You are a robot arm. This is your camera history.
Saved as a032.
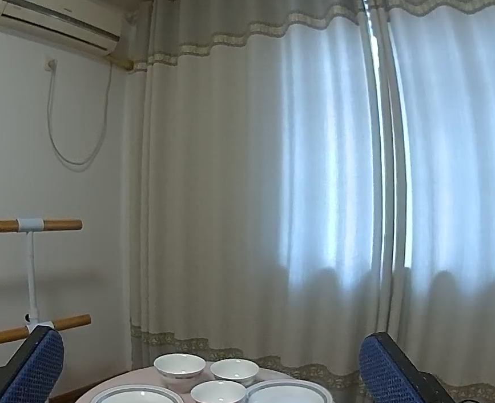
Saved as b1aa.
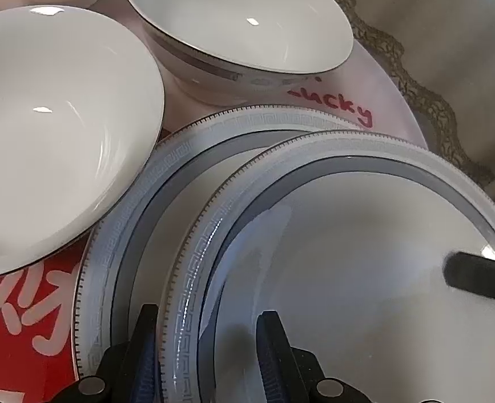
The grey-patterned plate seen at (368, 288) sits 0.14 meters from the camera.
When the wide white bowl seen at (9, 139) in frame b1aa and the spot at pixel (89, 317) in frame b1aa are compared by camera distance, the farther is the wide white bowl seen at (9, 139) in frame b1aa.
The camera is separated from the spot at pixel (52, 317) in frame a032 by 1.68 meters.
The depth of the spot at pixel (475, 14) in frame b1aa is 0.62 meters.
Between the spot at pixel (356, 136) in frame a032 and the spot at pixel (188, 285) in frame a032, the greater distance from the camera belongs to the spot at pixel (188, 285) in frame a032.
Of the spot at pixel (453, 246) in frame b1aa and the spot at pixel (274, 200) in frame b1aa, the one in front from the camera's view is the spot at pixel (274, 200) in frame b1aa.
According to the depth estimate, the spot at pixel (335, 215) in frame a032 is 1.52 meters from the camera.
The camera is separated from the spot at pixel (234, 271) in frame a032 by 1.71 meters.
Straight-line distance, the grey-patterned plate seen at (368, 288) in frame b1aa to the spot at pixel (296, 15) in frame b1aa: 0.17 meters.
